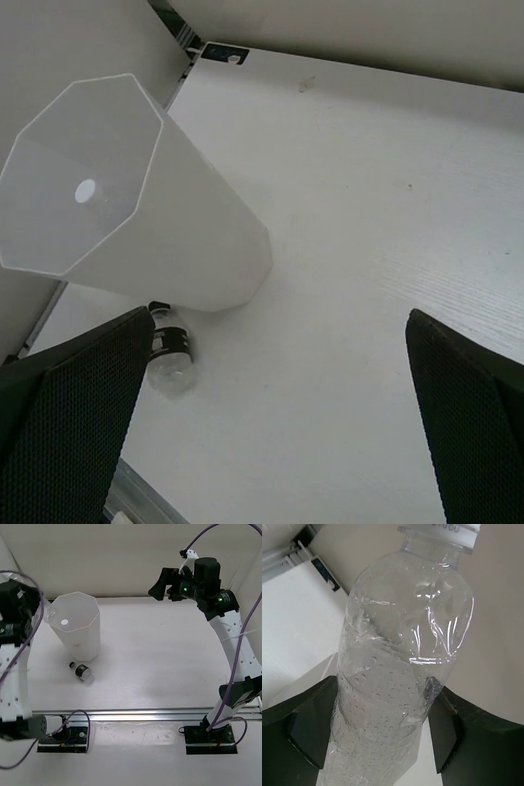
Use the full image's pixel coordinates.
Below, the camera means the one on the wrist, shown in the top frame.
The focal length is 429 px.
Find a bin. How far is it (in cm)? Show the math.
Pixel: (165, 251)
Edge pixels: (117, 292), (158, 106)
Size in the image = sqrt((158 - 117)^2 + (292 - 106)^2) = 190 px
Physical size: about 18.7 cm
Depth = focal length * physical size / size in the image = 429 * 18.7 / 190 = 42.2 cm
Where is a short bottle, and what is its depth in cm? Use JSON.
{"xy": [172, 357], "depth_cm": 58.1}
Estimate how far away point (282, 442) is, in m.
0.54
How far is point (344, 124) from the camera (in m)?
0.65
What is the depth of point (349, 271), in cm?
57.3
